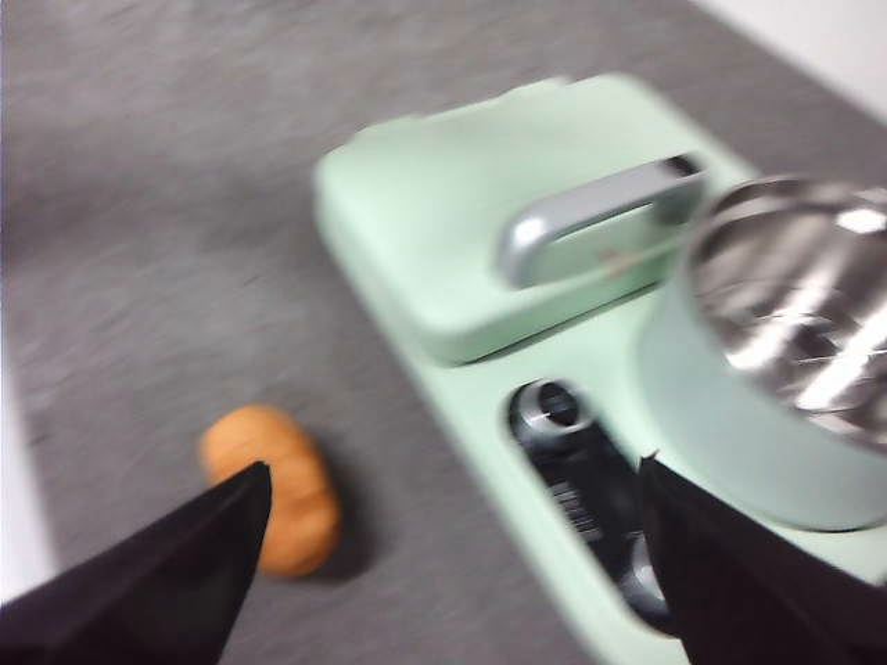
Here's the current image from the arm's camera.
Suppose the photo fades out column by column, beginning on the right. Is the orange-brown potato gone before the middle of the picture?
=> No.
Pulling the chrome handle to centre it in the picture: is the trailing edge its left or right side?
=> Right.
Pushed sideways the long way to the frame's border, which border does the orange-brown potato hit, left or right?
=> Right.
Would shifting the gripper to the right, as the camera sees it, shrink its sideways misalignment with the chrome handle?
=> Yes.
